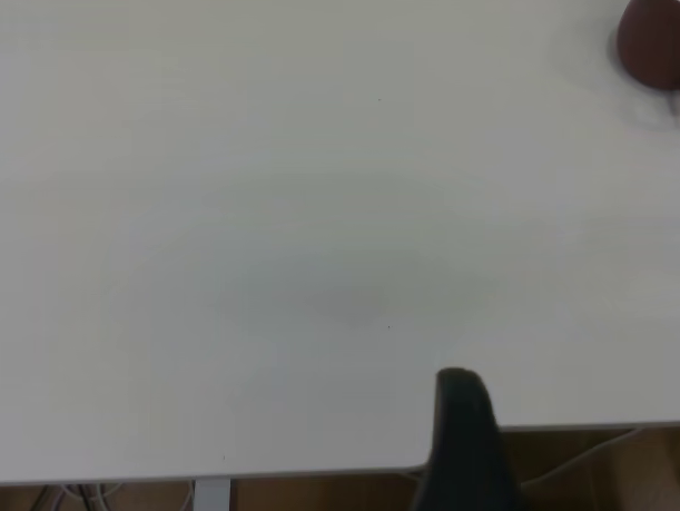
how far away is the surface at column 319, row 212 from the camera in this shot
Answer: 20.6 inches
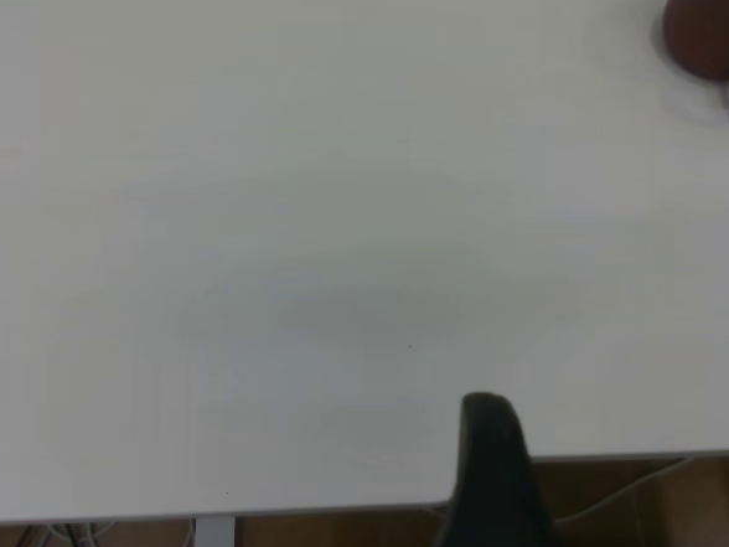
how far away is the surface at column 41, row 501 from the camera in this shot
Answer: 17.6 inches
